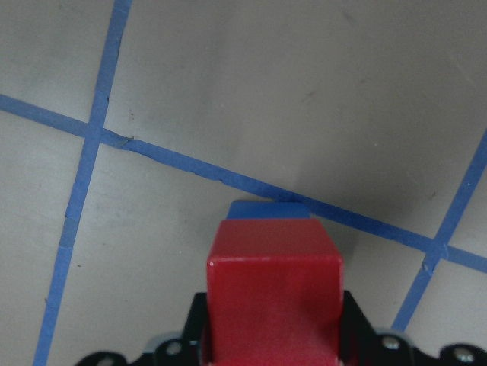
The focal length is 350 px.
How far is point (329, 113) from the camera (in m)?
0.217
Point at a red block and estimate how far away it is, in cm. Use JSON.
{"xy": [274, 298], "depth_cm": 13.0}
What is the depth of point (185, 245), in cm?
24.1
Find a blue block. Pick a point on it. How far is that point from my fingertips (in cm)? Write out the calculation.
Where the fingertips would meet: at (271, 310), depth ≈ 16.0 cm
Blue block: at (266, 208), depth ≈ 21.6 cm
Forward = object depth - fingertip depth = 21.6 - 16.0 = 5.6 cm
Right of the fingertips ≈ 0.1 cm
Down from the fingertips ≈ -4.2 cm
Straight-line distance = √(forward² + right² + down²) = √(5.6² + 0.1² + (-4.2)²) = 7.0 cm
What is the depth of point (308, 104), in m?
0.217
